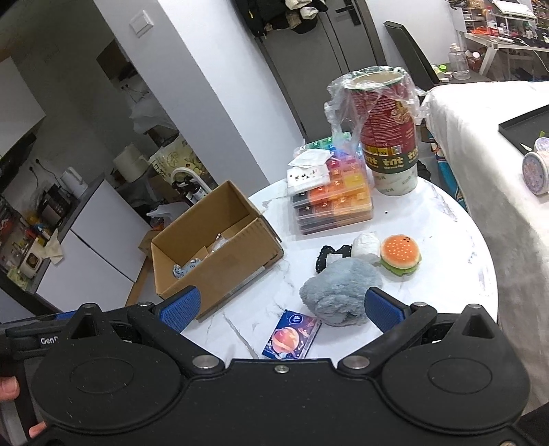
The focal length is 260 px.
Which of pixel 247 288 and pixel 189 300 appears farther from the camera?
pixel 247 288

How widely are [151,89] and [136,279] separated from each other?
1389mm

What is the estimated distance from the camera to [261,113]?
4.198 ft

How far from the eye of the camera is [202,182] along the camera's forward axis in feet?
3.907

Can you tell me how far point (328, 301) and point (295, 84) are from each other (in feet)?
5.862

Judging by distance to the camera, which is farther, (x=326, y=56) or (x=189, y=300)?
(x=326, y=56)

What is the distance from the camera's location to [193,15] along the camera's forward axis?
76.0cm

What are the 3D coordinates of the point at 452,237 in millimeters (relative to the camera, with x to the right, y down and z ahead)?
(252, 17, 318)

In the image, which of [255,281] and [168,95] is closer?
[255,281]

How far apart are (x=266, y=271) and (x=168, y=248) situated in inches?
8.36

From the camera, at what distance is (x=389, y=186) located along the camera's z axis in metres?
0.408

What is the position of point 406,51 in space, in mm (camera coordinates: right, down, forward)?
(735, -1034, 1121)

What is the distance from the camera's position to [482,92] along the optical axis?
0.853 meters

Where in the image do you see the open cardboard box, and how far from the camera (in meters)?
(213, 261), 0.361 meters

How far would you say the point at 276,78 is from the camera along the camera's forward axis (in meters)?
1.629

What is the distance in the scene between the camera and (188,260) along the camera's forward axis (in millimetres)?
517

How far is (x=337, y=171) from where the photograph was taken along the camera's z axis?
0.429m

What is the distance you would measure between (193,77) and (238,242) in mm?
791
